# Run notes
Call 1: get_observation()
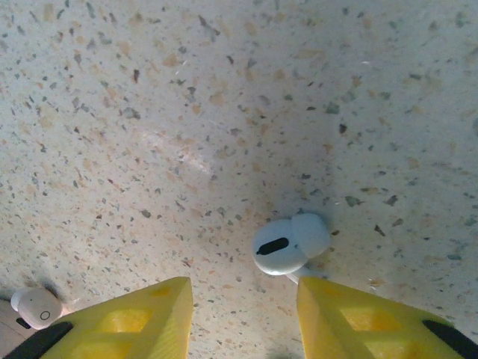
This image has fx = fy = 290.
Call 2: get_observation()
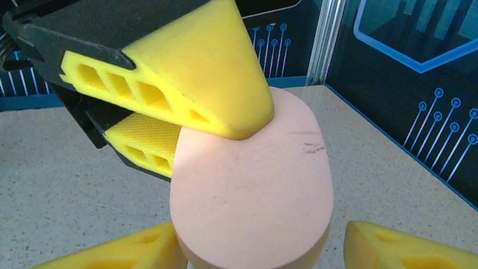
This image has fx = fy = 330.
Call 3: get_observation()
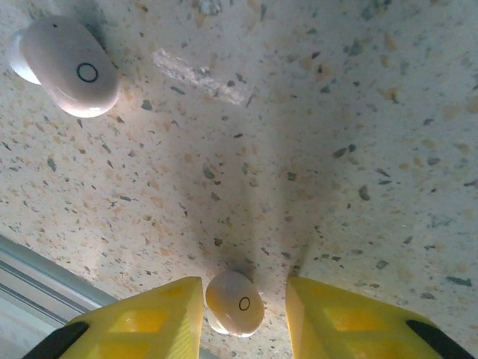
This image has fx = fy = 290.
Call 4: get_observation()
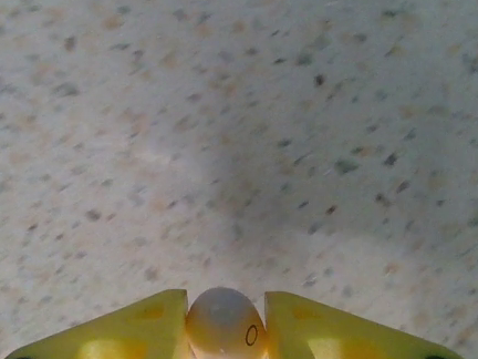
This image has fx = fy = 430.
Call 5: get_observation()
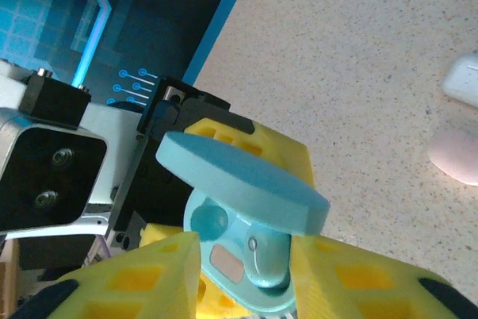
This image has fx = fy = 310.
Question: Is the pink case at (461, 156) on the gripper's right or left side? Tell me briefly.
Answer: From the hand's current position, the pink case at (461, 156) is to the right.

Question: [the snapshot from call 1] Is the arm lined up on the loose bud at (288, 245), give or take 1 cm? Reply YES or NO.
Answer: NO

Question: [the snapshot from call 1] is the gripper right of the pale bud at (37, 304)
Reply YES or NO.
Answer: YES

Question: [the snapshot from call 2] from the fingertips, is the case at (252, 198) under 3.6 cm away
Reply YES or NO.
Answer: YES

